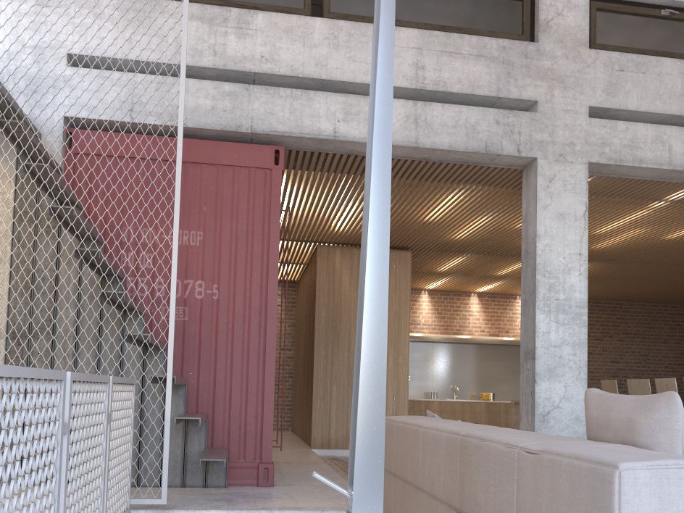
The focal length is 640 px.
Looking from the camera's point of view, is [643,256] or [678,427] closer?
[678,427]

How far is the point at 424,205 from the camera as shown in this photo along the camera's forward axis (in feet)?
26.0

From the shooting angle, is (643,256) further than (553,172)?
Yes

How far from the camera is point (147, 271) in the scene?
5.65m

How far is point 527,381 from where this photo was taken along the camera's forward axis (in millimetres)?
6026

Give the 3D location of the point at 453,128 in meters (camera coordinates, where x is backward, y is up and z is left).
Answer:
(-6.24, 1.18, -1.05)

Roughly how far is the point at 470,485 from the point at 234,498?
8.68 feet

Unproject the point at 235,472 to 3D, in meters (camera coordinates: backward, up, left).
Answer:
(-5.38, -1.89, 0.94)

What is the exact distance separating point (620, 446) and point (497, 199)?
19.2ft

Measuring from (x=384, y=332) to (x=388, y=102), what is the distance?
689 millimetres

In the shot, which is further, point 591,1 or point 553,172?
point 591,1

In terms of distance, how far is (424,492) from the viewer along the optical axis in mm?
3347

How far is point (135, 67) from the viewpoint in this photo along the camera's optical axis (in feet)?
19.7

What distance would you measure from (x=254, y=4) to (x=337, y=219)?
311 cm

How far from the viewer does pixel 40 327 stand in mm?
5293

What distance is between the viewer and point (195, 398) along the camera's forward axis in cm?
548

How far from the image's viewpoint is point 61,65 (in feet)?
19.0

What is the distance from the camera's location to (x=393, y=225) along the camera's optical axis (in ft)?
29.2

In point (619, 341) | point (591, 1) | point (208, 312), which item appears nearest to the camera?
point (208, 312)

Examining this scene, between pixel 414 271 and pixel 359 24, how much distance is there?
6.29 meters

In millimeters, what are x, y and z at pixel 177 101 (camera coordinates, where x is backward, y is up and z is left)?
(-5879, 1345, 1450)

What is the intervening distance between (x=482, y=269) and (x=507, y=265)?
21.4 inches

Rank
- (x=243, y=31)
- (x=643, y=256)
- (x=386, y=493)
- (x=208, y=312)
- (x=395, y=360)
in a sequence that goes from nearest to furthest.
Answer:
1. (x=386, y=493)
2. (x=208, y=312)
3. (x=243, y=31)
4. (x=395, y=360)
5. (x=643, y=256)
